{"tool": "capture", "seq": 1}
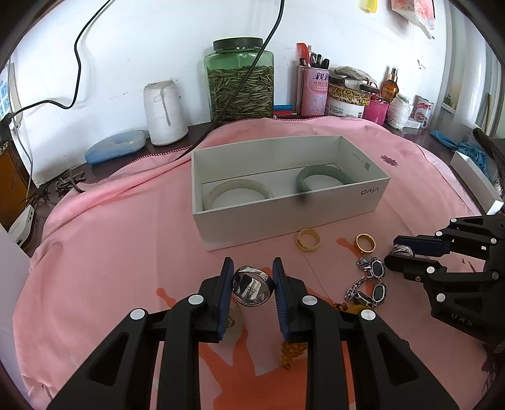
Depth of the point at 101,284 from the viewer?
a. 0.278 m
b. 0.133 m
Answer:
b
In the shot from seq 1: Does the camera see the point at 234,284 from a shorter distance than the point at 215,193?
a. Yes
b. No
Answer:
a
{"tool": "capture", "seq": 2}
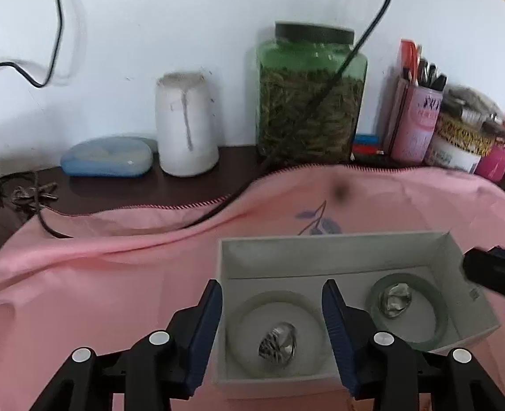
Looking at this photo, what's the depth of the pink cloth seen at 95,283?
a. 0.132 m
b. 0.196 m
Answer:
b
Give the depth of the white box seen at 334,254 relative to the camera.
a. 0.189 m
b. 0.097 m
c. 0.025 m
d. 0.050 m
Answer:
a
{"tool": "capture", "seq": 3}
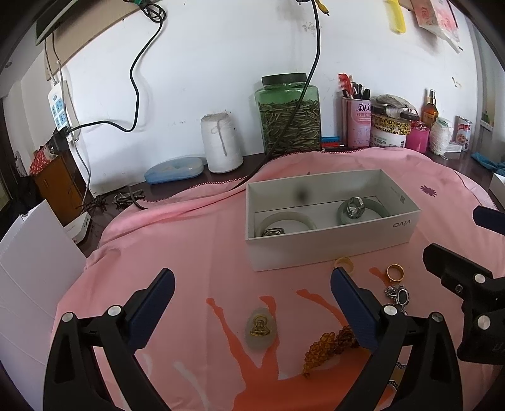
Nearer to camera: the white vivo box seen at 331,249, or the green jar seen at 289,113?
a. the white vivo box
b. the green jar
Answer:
a
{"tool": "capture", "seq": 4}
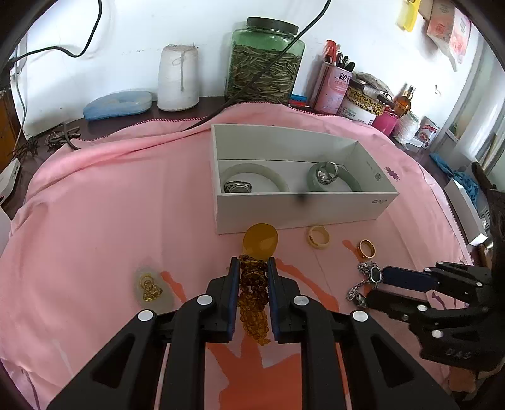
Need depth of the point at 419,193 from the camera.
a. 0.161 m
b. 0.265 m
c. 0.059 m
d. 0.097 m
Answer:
b
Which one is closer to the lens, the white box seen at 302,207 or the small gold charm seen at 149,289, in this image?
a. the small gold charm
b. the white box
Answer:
a
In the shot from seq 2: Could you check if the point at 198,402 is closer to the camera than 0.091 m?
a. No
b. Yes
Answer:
a
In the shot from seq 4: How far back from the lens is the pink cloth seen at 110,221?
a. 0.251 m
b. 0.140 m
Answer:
b
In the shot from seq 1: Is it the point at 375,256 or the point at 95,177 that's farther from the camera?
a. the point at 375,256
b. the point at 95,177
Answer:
b
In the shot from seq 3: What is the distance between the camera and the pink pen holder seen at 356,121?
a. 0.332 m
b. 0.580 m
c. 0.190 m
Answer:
a
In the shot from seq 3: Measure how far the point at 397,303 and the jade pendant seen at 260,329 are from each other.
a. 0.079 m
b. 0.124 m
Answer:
b
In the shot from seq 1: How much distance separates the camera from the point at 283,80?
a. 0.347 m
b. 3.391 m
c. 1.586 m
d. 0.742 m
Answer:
a
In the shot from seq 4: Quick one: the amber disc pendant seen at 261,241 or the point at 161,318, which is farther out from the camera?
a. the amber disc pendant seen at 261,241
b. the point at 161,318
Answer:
a
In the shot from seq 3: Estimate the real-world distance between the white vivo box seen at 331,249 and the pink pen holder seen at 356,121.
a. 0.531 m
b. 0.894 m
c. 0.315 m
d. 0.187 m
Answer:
c
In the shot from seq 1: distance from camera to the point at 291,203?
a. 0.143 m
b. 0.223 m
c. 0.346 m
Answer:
a
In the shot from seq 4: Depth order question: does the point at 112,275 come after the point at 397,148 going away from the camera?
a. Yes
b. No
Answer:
b
